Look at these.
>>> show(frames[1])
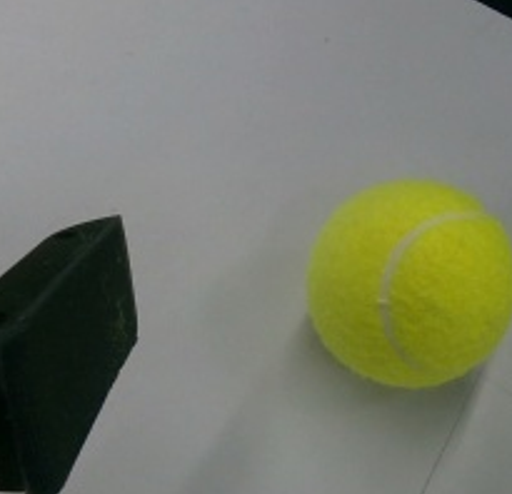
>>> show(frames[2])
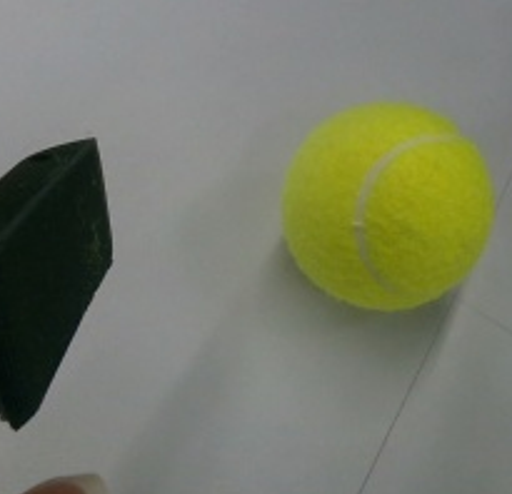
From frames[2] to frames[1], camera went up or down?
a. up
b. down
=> a
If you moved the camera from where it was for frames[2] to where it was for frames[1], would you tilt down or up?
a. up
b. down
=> a
